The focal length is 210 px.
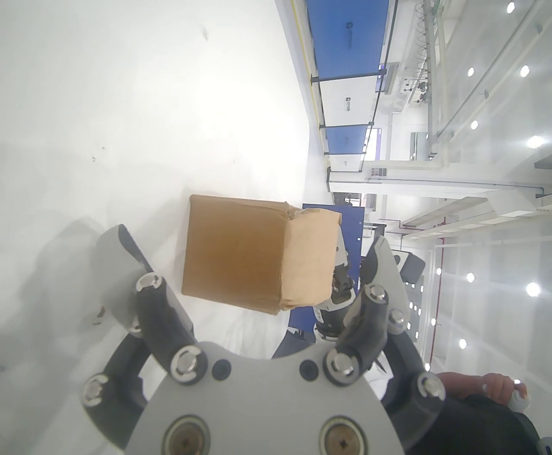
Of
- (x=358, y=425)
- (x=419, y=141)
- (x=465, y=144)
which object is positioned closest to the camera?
(x=358, y=425)

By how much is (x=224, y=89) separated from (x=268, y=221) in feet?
0.470

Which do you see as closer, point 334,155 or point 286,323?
point 286,323

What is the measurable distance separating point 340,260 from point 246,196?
0.442 feet

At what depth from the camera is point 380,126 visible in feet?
18.860

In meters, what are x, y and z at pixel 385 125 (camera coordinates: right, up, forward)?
(3.310, 2.878, 5.707)

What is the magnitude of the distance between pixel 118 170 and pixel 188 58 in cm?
10.1

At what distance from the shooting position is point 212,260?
153 mm

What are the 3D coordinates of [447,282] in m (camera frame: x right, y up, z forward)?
(5.509, -1.722, 6.073)

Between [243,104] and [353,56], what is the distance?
11.842 ft

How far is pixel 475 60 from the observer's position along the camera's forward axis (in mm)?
3724

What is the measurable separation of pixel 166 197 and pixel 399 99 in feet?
23.575

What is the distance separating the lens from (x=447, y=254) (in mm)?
6364

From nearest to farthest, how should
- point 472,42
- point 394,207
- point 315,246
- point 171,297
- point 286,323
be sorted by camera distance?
point 171,297 → point 315,246 → point 286,323 → point 472,42 → point 394,207

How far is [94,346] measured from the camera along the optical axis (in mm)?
102

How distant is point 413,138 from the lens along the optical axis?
553.1 centimetres

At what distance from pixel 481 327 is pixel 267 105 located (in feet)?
23.852

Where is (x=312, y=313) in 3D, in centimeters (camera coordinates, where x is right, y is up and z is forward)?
(12.7, -25.1, 59.7)

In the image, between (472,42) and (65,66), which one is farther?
(472,42)

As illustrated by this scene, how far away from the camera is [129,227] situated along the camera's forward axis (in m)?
0.116

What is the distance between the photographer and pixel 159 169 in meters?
0.132

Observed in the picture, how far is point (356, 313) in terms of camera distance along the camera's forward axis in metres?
0.081

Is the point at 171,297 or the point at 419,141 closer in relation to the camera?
the point at 171,297
